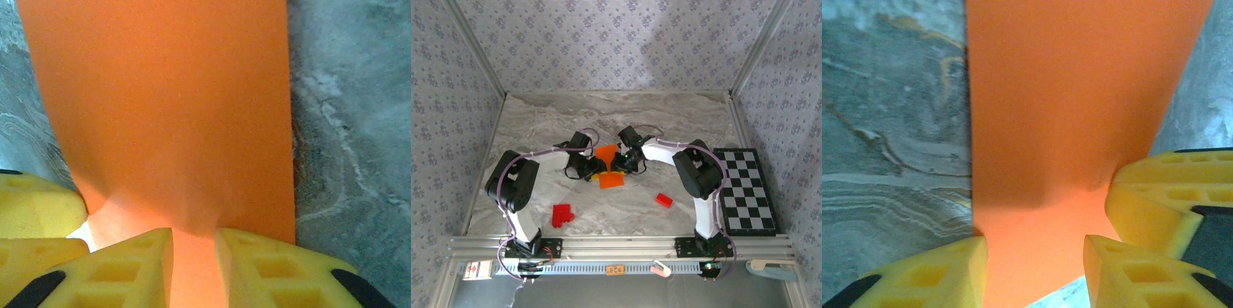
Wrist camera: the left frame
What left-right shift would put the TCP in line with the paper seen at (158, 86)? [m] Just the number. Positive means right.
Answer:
-0.012
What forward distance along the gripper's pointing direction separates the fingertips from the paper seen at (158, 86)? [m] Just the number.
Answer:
0.011
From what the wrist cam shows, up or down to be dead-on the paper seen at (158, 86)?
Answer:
up
